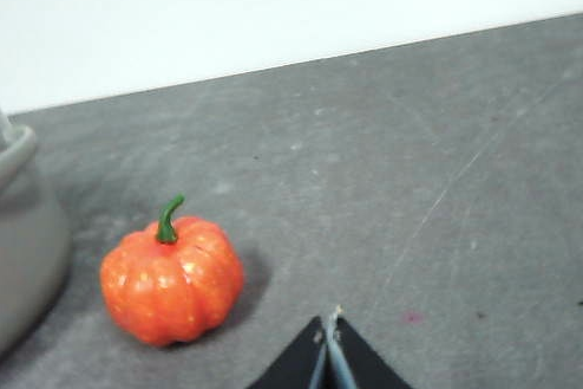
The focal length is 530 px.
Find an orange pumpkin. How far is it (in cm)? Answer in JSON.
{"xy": [172, 278], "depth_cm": 29.2}
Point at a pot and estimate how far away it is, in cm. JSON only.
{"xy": [5, 221], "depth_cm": 31.2}
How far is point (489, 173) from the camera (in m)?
0.41
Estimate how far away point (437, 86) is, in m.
0.57
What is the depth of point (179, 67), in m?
0.76
